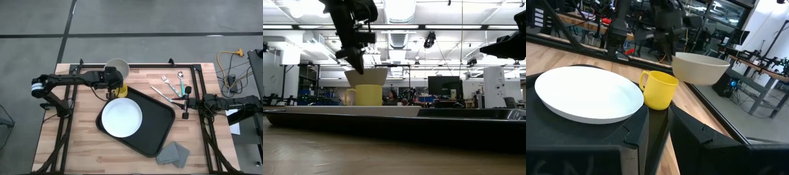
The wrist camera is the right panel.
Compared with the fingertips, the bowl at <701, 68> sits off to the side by 12.4 cm right.
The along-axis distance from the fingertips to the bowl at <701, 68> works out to 28.8 cm.
